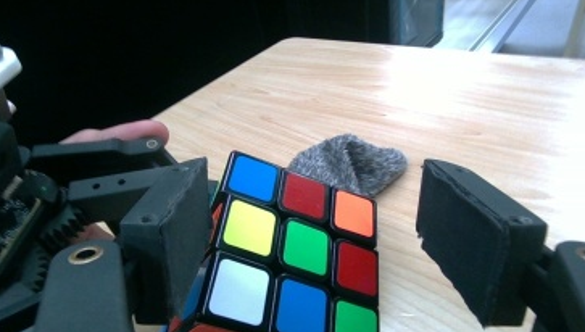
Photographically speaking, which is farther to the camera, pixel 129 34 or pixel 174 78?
pixel 174 78

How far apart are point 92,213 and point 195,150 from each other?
27.9cm

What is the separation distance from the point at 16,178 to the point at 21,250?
29 mm

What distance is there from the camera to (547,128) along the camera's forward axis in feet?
1.07

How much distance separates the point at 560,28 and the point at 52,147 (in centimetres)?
234.8

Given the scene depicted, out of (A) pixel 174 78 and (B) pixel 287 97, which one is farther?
(A) pixel 174 78

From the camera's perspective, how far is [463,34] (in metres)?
2.03

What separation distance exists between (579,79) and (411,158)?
0.22m

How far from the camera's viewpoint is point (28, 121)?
85.5 cm

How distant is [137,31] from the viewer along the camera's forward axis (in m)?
1.02

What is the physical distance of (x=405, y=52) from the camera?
51.3 centimetres

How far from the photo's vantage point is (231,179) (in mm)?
157

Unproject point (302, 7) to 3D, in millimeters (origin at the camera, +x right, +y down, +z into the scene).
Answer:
(40, -665, 1455)

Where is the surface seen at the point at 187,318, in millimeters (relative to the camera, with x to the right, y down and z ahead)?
(-38, 56, 127)

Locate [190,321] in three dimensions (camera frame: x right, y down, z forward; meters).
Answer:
(-0.036, 0.056, 0.125)

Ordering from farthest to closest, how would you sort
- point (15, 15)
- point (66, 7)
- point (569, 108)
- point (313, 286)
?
point (66, 7) → point (15, 15) → point (569, 108) → point (313, 286)

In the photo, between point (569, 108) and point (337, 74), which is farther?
point (337, 74)

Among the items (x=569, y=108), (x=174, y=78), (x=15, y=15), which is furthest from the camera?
(x=174, y=78)

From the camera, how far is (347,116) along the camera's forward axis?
16.10 inches

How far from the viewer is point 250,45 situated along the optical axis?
4.586 ft

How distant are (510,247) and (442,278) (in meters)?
0.18

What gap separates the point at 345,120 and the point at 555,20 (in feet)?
7.04

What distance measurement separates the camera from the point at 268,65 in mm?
579
